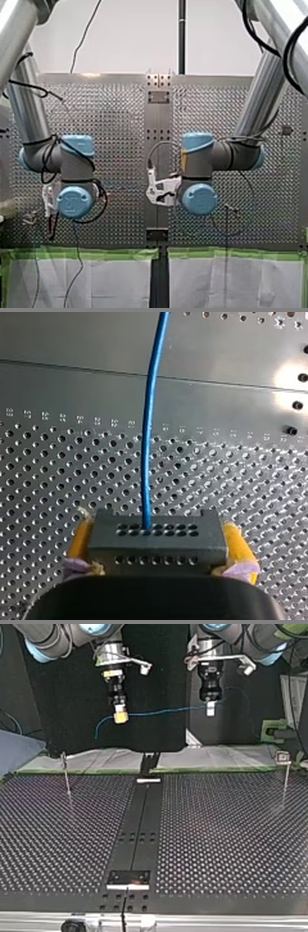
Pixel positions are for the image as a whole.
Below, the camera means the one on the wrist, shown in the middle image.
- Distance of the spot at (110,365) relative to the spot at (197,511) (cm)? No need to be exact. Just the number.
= 20
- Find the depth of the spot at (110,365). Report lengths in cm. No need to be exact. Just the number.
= 43
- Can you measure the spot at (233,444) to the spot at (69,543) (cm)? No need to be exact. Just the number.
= 24
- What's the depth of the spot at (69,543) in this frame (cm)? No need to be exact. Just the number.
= 49
